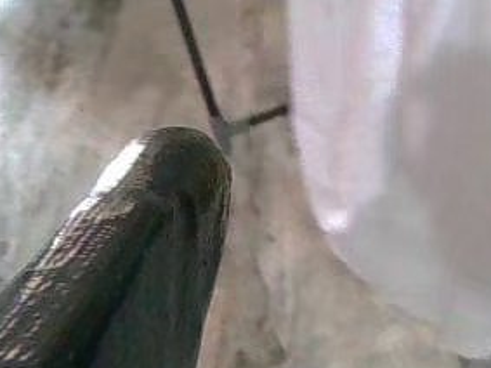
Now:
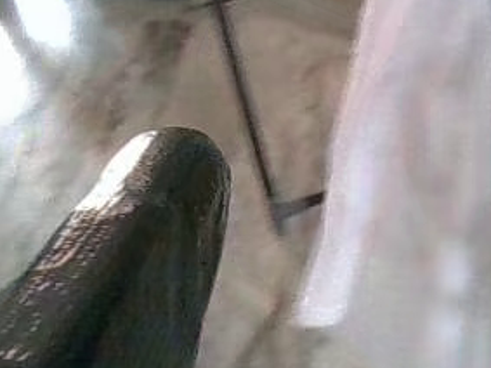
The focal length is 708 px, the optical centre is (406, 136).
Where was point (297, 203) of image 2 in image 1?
[240, 124]
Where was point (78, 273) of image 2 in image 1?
on the gripper
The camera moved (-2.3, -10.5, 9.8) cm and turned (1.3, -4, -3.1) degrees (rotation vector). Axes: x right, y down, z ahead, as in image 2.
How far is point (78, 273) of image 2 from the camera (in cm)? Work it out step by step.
Same point in image 1: it moves with the camera, so can't triangulate
Depth by eye ≈ 6.5 cm
